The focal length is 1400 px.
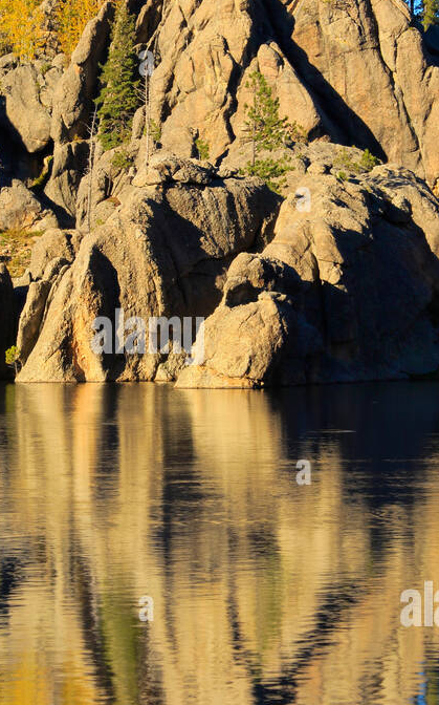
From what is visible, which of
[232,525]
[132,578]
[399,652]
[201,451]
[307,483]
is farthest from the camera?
[201,451]

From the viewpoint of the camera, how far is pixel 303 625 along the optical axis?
48.2 ft

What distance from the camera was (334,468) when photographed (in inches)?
1184

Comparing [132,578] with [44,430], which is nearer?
[132,578]

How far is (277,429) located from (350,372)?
29.5 meters

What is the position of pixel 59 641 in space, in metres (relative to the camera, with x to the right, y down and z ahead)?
(-1.61, 2.91, 14.00)

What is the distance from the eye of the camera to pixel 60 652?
44.6ft

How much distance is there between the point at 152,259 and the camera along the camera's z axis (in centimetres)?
6886

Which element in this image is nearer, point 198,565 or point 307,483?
point 198,565

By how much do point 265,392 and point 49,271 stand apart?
1684cm

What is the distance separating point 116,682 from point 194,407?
129 feet

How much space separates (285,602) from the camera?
1588 cm

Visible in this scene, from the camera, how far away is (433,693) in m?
12.4

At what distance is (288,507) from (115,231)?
4633 cm

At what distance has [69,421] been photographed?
4446 centimetres

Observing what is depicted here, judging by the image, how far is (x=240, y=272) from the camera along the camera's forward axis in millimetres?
64301

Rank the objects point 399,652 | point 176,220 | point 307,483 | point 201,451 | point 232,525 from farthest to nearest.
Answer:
point 176,220 > point 201,451 > point 307,483 > point 232,525 > point 399,652

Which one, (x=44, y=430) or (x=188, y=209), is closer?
(x=44, y=430)

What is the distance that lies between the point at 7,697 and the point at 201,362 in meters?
53.8

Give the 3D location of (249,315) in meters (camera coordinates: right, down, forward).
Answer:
(1.33, -1.64, 62.11)

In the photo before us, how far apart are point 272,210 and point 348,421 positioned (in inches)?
1320

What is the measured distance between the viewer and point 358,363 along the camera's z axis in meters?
70.6

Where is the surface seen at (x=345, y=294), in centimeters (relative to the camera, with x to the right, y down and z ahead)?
(616, -285, 6937)
